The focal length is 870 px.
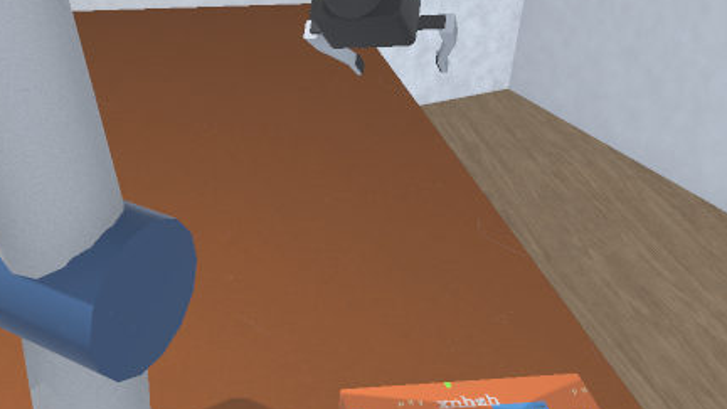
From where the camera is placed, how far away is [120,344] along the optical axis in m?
0.428

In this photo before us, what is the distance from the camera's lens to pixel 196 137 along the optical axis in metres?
1.027

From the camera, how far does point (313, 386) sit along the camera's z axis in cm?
67.1

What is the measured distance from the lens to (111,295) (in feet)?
1.343
